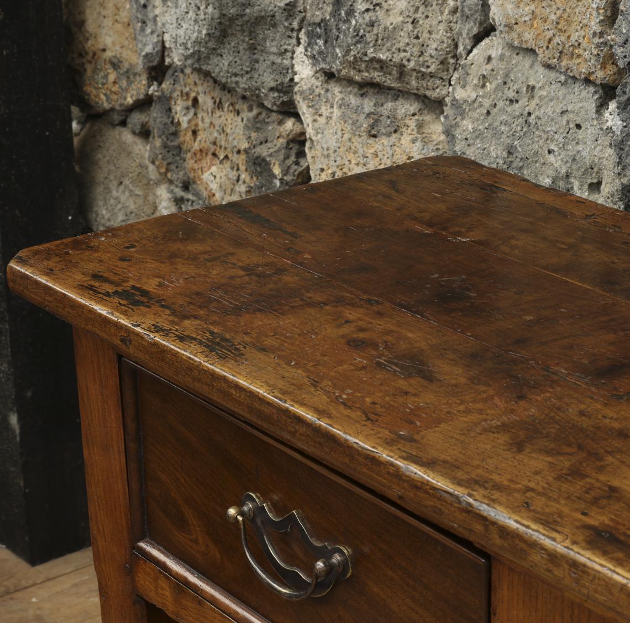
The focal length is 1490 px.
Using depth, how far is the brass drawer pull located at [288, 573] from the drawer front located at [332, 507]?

about 8 cm

